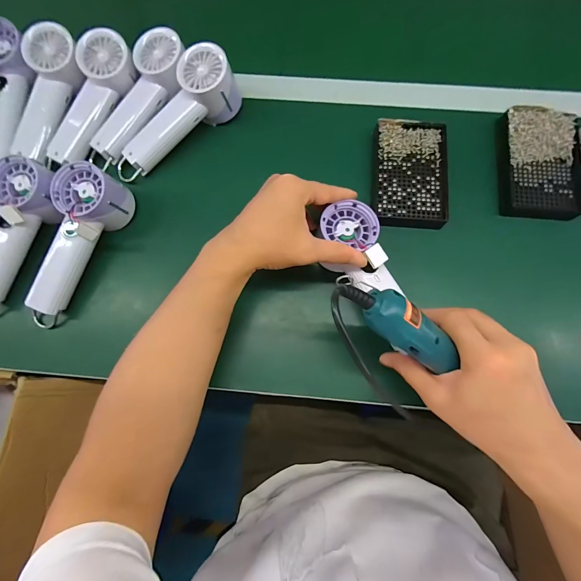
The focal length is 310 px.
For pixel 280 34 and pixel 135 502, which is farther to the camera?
pixel 280 34

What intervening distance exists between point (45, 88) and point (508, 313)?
81.2 cm

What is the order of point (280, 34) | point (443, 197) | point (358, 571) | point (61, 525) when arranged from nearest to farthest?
point (61, 525)
point (358, 571)
point (443, 197)
point (280, 34)

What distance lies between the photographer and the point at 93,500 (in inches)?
9.51

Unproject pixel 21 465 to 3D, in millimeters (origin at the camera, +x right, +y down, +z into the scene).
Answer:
(-324, 211, 370)

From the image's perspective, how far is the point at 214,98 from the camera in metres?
0.378

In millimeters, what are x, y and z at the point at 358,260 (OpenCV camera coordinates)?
(68, -30, 307)

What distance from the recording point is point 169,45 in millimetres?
377

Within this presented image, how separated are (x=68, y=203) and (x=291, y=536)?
41.7 cm

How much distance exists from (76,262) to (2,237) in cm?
8.7

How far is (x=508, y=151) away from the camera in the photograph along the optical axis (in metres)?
0.389

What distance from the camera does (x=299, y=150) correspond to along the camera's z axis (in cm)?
46.0

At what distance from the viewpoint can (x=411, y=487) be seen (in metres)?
0.382

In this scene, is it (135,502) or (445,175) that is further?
(445,175)

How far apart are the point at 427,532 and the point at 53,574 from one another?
0.319 m

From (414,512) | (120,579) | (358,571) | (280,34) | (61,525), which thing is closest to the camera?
(120,579)

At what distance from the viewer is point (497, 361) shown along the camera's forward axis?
22.7 centimetres

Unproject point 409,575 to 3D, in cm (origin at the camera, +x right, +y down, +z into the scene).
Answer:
(10.6, 25.5, 27.4)

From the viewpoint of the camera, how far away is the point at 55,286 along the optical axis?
35.6 cm

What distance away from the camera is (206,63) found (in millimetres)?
369

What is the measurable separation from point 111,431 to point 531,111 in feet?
1.922
